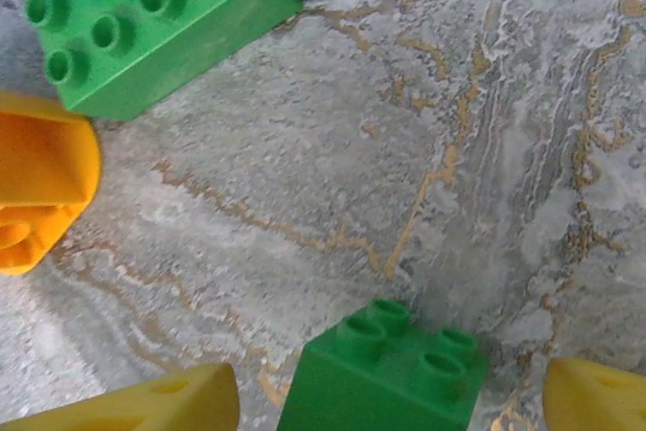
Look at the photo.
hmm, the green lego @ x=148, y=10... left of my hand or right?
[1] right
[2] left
2
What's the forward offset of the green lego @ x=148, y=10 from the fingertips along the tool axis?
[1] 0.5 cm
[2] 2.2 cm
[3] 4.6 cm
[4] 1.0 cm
3
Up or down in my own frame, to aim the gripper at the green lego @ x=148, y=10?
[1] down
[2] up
2
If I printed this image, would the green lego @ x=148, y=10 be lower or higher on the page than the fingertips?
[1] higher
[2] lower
1
